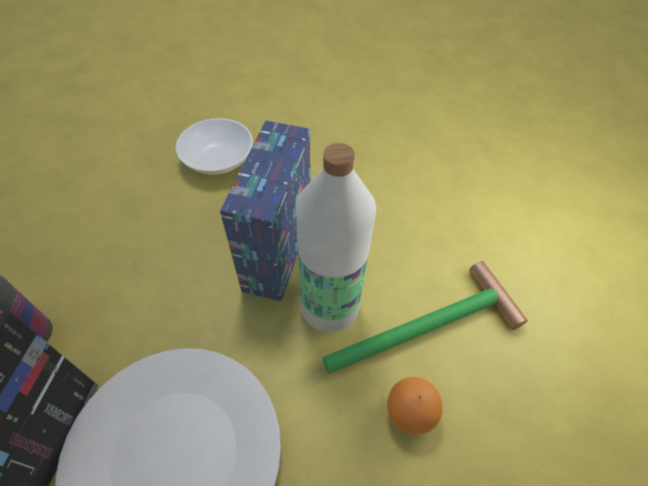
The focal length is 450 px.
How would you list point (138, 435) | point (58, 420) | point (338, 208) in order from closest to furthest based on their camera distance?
point (338, 208) → point (58, 420) → point (138, 435)

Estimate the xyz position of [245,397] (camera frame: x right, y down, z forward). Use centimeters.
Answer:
(-10.3, 20.2, 59.3)

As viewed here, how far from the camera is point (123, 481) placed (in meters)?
0.542

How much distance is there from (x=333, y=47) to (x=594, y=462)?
3.148 feet

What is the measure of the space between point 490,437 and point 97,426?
1.634 feet

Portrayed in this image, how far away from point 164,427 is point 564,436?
1.687ft

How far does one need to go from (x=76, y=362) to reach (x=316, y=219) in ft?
1.369

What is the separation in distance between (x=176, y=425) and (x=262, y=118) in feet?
1.987

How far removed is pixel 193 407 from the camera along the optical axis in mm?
593

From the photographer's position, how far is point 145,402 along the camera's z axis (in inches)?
23.42

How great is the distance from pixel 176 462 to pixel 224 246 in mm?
325

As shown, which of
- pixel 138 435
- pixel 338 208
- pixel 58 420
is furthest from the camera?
pixel 138 435

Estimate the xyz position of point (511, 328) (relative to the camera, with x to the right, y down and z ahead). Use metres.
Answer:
(0.272, 0.124, 0.659)

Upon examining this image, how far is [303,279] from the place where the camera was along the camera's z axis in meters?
0.579

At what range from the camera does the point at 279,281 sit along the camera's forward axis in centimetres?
64.0

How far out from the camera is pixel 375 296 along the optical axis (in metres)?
0.697

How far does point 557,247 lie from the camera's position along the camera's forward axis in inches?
29.82

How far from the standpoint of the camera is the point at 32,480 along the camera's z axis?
1.673 feet

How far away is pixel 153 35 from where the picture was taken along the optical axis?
110.3 cm

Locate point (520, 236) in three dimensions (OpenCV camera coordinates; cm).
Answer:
(33.3, -1.0, 76.9)

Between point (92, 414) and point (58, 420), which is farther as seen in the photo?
point (92, 414)

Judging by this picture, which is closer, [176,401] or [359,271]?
[359,271]

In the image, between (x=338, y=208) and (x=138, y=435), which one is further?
(x=138, y=435)
